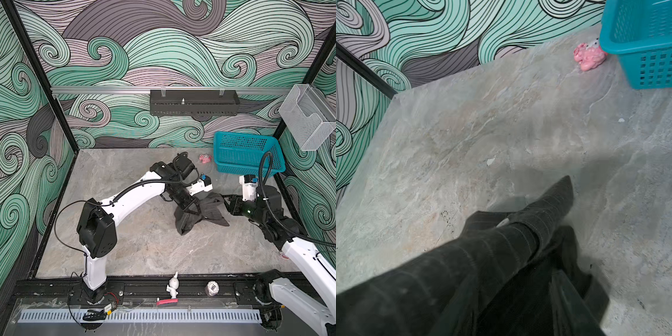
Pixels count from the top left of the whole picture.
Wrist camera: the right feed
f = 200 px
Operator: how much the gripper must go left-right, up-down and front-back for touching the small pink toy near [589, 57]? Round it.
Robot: Right by 14 centimetres; up by 9 centimetres; forward by 34 centimetres
